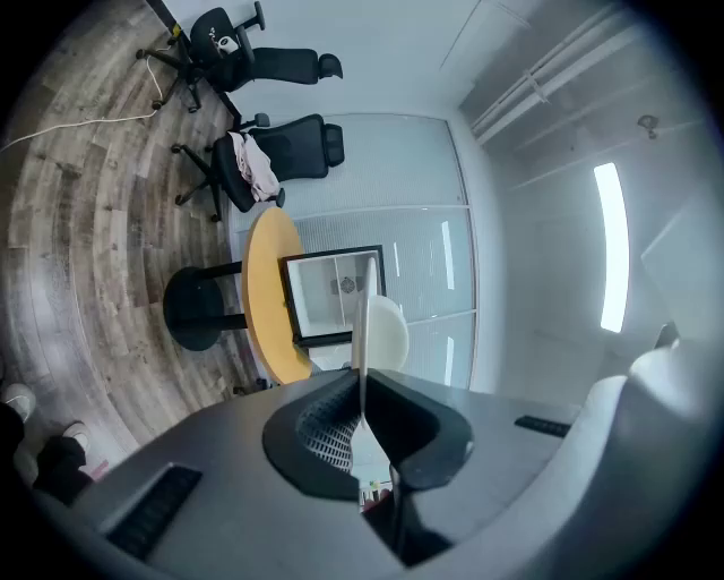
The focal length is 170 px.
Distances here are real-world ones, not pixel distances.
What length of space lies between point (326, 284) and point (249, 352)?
1.18 m

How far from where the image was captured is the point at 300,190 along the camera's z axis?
1.29m

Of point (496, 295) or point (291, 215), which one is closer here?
point (291, 215)

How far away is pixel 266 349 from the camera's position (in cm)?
50.4

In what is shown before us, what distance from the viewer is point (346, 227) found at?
137.0 cm

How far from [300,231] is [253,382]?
1473 millimetres

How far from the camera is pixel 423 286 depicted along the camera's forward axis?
151.1 cm

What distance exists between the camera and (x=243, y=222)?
1.28 meters

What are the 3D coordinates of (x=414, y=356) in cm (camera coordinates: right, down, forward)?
(52.6, 68.5, 158.9)

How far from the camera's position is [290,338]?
73.4cm

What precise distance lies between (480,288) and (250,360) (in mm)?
2421

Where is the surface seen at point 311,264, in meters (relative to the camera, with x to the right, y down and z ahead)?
(-0.275, -0.127, 0.913)

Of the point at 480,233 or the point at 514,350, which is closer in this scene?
the point at 480,233

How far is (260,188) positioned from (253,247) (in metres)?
0.73

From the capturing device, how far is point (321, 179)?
1302 millimetres

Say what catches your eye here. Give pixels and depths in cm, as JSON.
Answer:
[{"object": "food", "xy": [389, 334], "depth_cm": 12.5}, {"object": "plate", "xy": [365, 322], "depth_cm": 10.7}]

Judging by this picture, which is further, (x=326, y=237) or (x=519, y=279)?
(x=519, y=279)

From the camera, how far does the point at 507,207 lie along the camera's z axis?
1520mm
